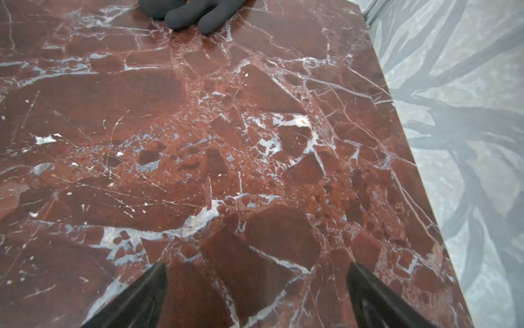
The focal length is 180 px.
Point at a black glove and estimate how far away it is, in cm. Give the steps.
Position in the image: (210, 12)
Endpoints: (164, 16), (230, 16)
Size in the image = 230 - 164 = 66 px
Real size: about 8.1 cm
Distance = focal length * real size / size in the image = 180 * 8.1 / 66 = 22.1 cm
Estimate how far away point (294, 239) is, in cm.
17.2
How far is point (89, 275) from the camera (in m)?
0.12
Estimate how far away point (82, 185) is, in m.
0.14
